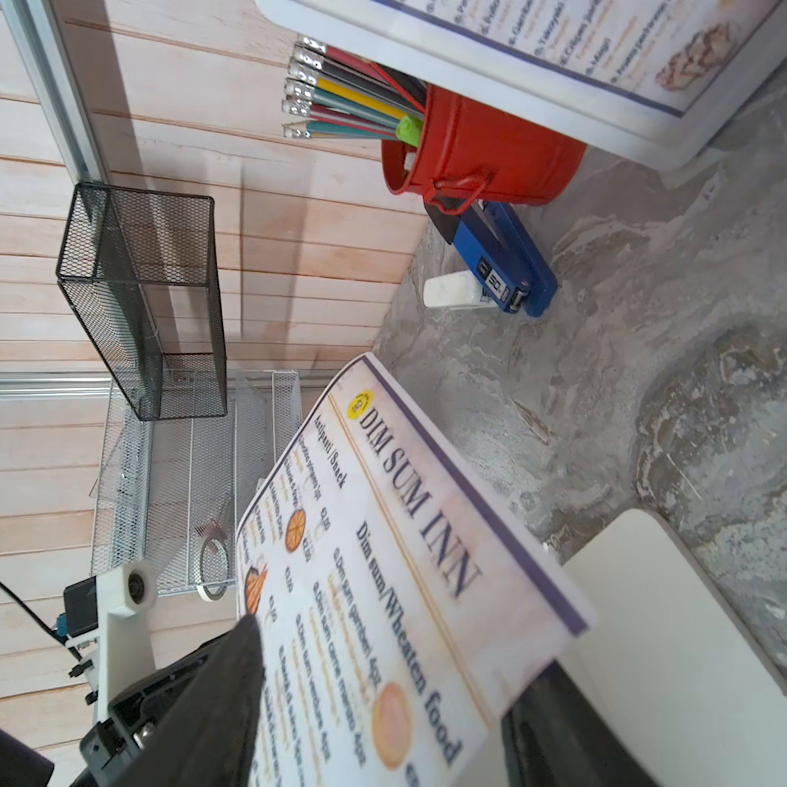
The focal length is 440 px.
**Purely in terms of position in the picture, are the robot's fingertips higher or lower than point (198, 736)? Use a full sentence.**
The robot's fingertips are higher in the picture.

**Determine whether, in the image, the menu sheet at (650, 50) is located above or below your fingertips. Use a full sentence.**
In the image, the menu sheet at (650, 50) is above the fingertips.

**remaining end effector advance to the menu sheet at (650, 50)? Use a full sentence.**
Looking down the gripper's axis, the fingertips are behind the menu sheet at (650, 50) by 16.9 centimeters.

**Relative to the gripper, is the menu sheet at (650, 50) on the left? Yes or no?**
no

